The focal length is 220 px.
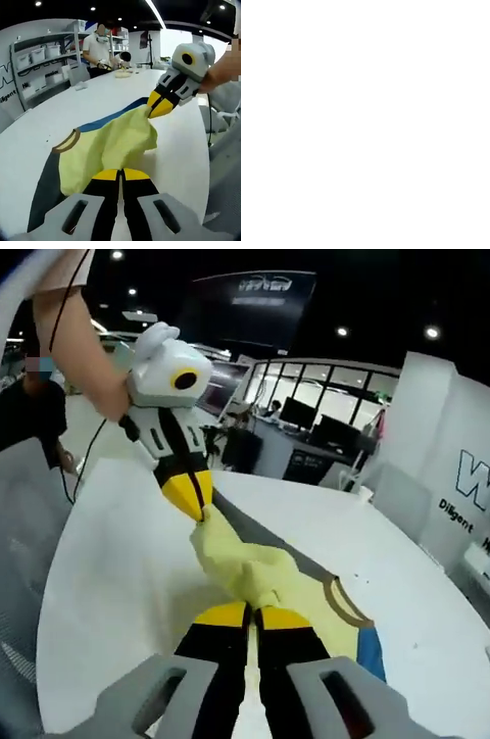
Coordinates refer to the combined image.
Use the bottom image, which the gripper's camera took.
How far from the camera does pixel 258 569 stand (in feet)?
0.423

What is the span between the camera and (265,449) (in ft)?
8.545

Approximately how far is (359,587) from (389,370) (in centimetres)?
378.5

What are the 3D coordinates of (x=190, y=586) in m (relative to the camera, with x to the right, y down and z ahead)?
(-0.081, 0.135, 0.291)

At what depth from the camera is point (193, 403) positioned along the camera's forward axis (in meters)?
0.225

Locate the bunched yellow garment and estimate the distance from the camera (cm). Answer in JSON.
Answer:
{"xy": [250, 571], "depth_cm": 12.9}

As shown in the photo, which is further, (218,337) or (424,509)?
(424,509)

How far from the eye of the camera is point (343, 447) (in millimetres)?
2586

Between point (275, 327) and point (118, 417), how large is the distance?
586mm

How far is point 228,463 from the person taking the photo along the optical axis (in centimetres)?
300.6

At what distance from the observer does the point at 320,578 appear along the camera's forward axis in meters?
0.385

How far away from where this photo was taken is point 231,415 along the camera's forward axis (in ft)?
15.942

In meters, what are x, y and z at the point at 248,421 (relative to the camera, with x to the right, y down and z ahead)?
(0.050, -1.032, 2.981)

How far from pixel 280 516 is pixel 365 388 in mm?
3826

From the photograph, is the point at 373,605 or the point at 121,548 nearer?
the point at 121,548

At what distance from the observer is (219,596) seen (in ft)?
0.955

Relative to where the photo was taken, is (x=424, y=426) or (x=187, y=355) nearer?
(x=187, y=355)

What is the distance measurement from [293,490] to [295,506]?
0.129 metres
